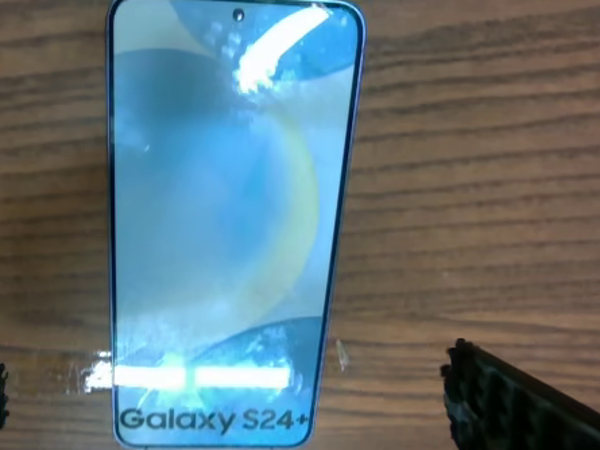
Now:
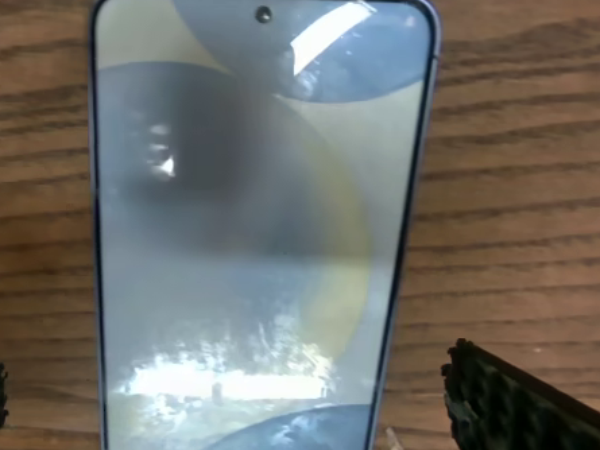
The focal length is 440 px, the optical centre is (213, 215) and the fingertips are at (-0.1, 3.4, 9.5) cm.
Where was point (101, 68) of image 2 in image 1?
[117, 53]
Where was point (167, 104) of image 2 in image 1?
[166, 82]
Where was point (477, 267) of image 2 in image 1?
[400, 209]
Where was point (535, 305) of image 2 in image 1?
[443, 238]
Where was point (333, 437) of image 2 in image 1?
[294, 344]
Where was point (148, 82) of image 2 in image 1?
[152, 65]
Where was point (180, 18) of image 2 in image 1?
[176, 16]
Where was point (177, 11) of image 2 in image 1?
[174, 11]
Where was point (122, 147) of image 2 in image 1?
[131, 117]
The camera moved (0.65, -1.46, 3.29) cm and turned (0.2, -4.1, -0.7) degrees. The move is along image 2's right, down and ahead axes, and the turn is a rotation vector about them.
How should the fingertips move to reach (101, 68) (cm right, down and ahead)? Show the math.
Same point in image 1: (117, 53)
Lens distortion: small
Corrected for the turn = (117, 53) rotated by (-0.2, 4.1, 0.7) degrees = (152, 56)
Shift in x = 152 - 101 = 51 px
Pixels from centre = 152 - 213 = -61 px
Depth = (focal length * move right - pixels from centre * move ahead) / shift = (440 * 0.65 - (-61) * 3.29) / 51 = (286 - (-200.69)) / 51 = 486.69 / 51 = 9.5 cm
Right of the camera = (x - centre x) * depth / focal length = (101 - 213) * 9.5 / 440 = -2.4 cm
Down from the camera = (y - centre y) * depth / focal length = (68 - 215) * 9.5 / 440 = -3.2 cm
Offset = (right, down, depth) - fingertips = (-2.4, -3.2, 9.5) - (-0.1, 3.4, 9.5) = (-2.3, -6.6, 0.0) cm
Between the fingers? no
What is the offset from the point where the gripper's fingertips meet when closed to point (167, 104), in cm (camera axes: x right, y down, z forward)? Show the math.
Same point in image 1: (166, 82)
Lens distortion: small
Corrected for the turn = (166, 82) rotated by (-0.2, 4.1, 0.7) degrees = (199, 84)
Shift in x = 199 - 167 = 32 px
Pixels from centre = 199 - 213 = -14 px
Depth = (focal length * move right - pixels from centre * move ahead) / shift = (440 * 0.65 - (-14) * 3.29) / 32 = (286 - (-46.06)) / 32 = 332.06 / 32 = 10.4 cm
Right of the camera = (x - centre x) * depth / focal length = (167 - 213) * 10.4 / 440 = -1.1 cm
Down from the camera = (y - centre y) * depth / focal length = (104 - 215) * 10.4 / 440 = -2.6 cm
Offset = (right, down, depth) - fingertips = (-1.1, -2.6, 10.4) - (-0.1, 3.4, 9.5) = (-1.0, -6.0, 0.9) cm
Between the fingers? no
